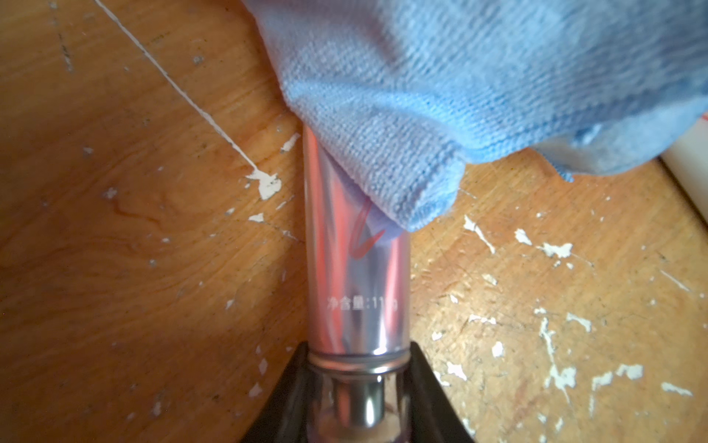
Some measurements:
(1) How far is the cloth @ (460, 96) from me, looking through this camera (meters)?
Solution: 0.072 meters
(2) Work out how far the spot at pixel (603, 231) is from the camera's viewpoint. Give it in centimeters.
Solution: 13.0 centimeters
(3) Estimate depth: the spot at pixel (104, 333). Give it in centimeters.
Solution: 8.7 centimeters
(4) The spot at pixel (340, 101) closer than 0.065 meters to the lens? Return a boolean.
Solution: False
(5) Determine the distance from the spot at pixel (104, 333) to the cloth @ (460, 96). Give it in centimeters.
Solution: 14.0 centimeters
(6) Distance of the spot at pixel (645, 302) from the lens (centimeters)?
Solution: 12.8 centimeters
